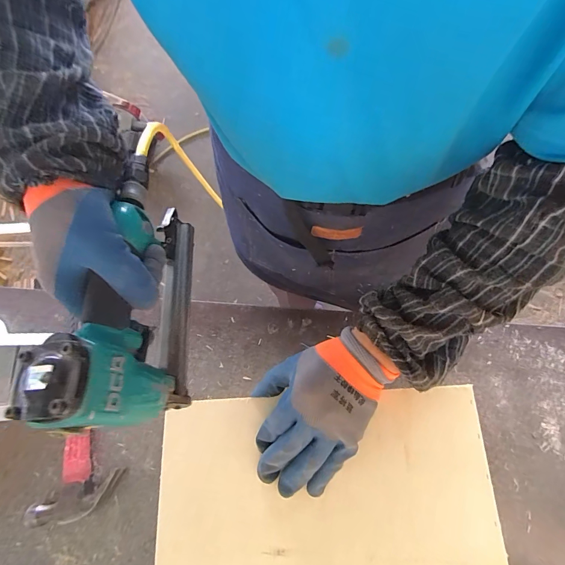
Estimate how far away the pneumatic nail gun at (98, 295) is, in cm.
30.8
